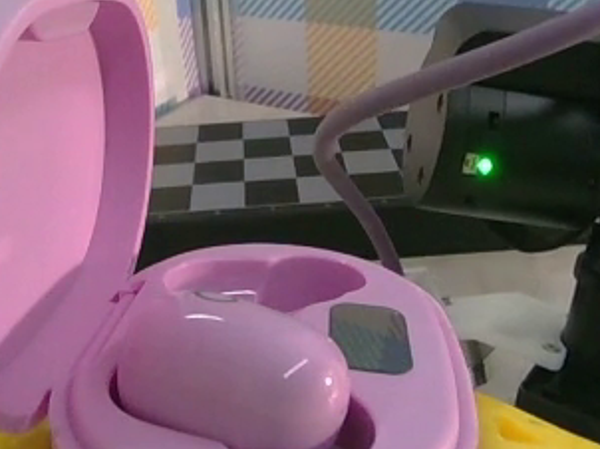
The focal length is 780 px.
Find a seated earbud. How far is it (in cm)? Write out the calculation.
Position in the image: (221, 368)
Edges: (125, 337), (345, 414)
Size in pixels = sqrt((345 - 125)^2 + (414 - 337)^2) = 233 px
Actual size: about 2.0 cm
Distance = focal length * actual size / size in pixels = 780 * 2.0 / 233 = 6.7 cm
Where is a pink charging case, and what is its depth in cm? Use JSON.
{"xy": [8, 151], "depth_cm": 7.8}
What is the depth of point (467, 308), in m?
0.316
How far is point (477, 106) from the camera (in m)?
0.240
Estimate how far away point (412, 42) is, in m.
0.822
